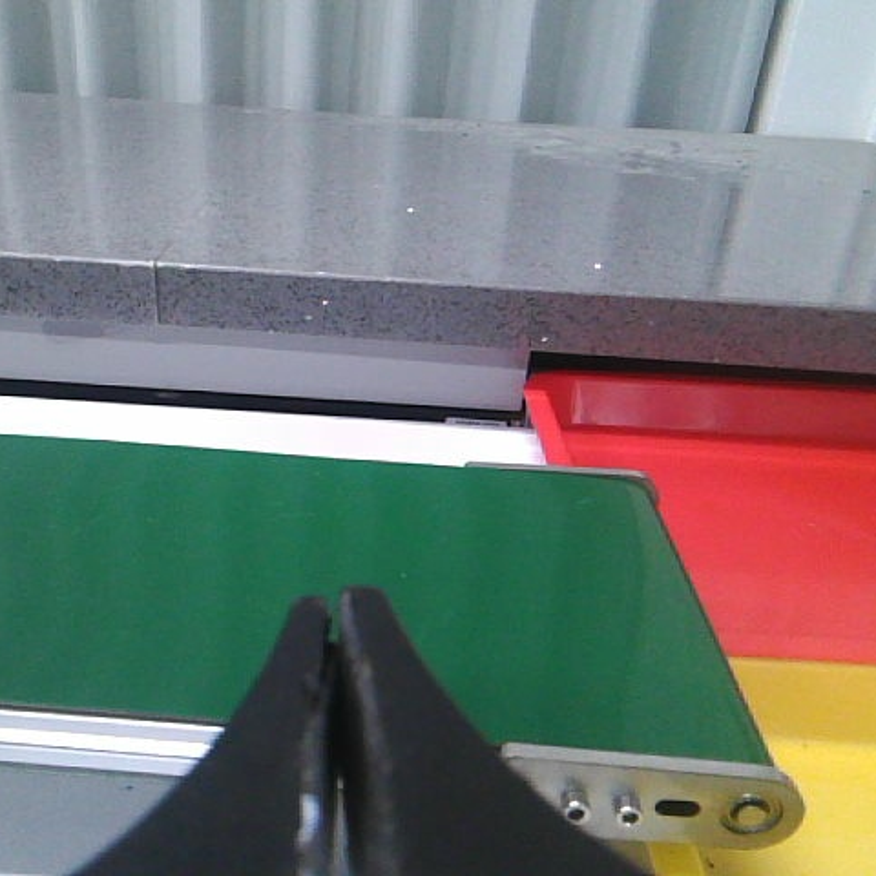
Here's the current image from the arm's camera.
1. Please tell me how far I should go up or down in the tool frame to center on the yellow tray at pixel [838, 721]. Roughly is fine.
Just 15 cm down.
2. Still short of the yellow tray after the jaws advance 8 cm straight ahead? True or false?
true
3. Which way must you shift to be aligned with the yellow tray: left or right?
Going by the photo, right.
